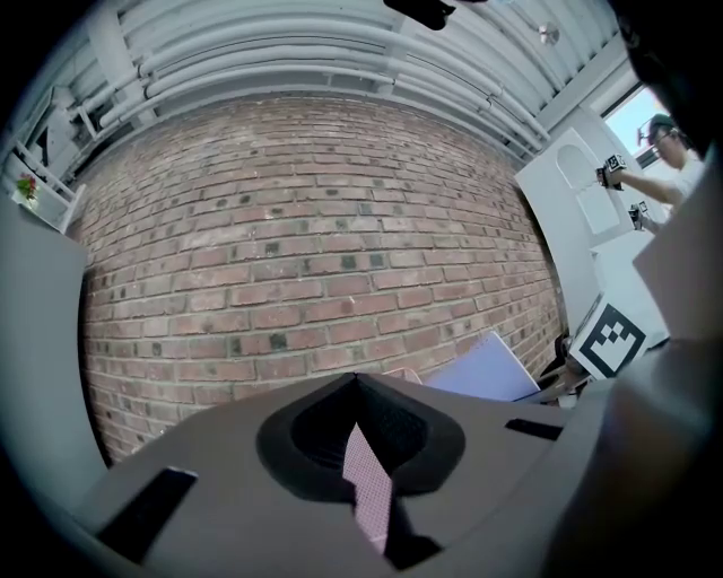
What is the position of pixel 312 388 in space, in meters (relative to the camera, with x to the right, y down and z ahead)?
(-0.025, 0.053, 0.081)

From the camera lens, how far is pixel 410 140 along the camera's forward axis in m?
0.668

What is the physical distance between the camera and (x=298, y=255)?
422mm

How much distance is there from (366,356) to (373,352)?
0.019 meters

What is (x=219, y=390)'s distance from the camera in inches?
11.92

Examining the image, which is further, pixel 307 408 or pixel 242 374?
pixel 242 374

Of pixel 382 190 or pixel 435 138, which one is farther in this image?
pixel 435 138

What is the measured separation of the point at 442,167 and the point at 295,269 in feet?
2.638

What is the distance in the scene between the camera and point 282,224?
42.9 cm

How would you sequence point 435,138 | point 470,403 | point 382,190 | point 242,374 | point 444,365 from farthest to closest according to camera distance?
point 435,138 > point 382,190 > point 444,365 > point 242,374 > point 470,403

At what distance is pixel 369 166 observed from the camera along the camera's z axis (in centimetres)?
55.2

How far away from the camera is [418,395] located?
7.5 cm

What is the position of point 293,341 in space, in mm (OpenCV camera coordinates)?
(-156, 122, 372)

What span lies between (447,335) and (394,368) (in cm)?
19.3

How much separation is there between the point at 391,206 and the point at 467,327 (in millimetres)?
468

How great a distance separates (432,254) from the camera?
51.7 cm

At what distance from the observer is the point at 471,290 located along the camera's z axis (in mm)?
527

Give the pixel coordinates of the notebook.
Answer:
(486,371)
